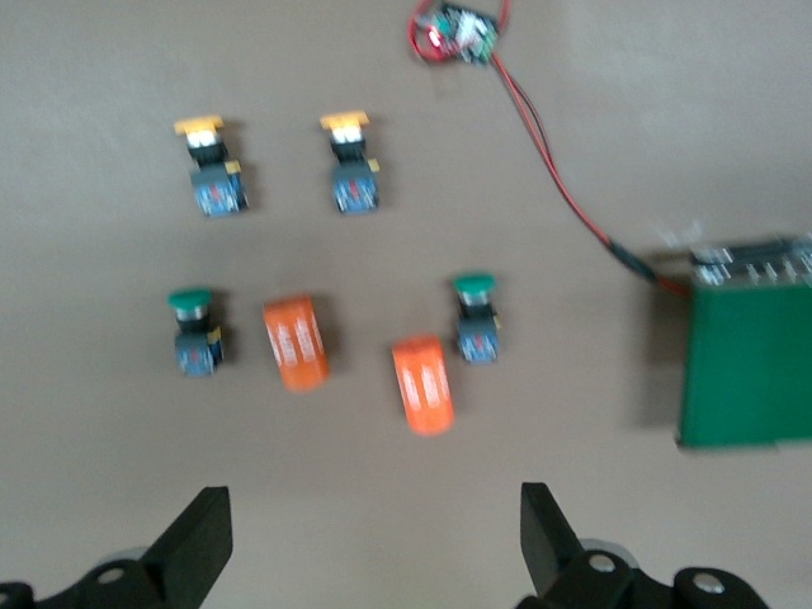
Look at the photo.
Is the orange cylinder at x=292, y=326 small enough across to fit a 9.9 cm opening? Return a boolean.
true

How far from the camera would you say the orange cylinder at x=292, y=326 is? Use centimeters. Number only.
44.2

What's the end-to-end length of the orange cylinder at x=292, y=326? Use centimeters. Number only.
8.8

